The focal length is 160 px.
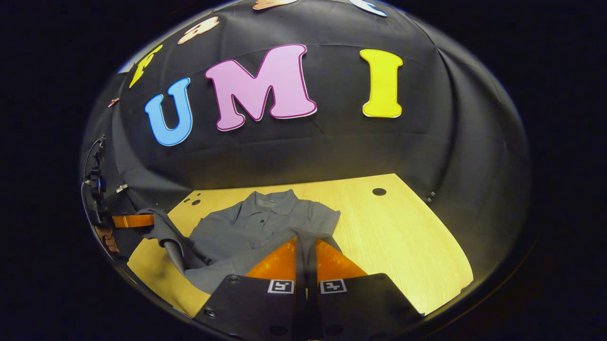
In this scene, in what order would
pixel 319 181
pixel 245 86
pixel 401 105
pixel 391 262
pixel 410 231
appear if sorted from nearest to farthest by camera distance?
pixel 391 262 < pixel 410 231 < pixel 245 86 < pixel 401 105 < pixel 319 181

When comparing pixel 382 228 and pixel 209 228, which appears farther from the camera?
pixel 209 228

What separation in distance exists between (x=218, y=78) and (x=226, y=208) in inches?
21.21

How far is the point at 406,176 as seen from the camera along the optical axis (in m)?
0.609

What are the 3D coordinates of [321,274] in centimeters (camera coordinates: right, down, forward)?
(1.1, 7.4, 7.7)

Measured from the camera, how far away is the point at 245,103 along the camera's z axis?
414 mm

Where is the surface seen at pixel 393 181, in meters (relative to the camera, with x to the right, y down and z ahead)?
(0.382, 0.035, 0.571)

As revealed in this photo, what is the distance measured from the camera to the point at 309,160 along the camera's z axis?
579 millimetres

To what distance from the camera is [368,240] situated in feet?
1.096

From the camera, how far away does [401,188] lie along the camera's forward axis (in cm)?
51.9

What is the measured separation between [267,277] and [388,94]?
0.589 meters

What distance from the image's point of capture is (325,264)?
0.299 feet

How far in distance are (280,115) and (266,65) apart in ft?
0.665

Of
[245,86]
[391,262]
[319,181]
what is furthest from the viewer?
[319,181]

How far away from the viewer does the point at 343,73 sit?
36.0 cm

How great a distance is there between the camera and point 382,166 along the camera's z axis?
60.0cm

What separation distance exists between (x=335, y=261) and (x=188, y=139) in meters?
0.683

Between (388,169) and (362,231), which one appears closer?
(362,231)

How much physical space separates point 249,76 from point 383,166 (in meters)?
0.655

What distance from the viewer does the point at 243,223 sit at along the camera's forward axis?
45.5 cm

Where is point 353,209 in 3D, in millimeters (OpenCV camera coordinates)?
(161, 131, 466)

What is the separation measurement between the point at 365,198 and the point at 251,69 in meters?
0.629

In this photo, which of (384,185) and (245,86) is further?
(384,185)
